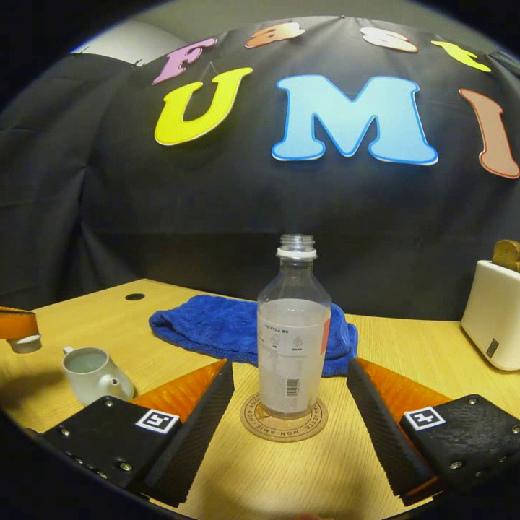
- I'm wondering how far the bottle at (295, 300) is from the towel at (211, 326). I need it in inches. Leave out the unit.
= 9.8
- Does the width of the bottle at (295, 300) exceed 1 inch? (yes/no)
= Yes.
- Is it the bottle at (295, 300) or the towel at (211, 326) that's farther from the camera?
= towel
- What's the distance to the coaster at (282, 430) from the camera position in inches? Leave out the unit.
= 7.0
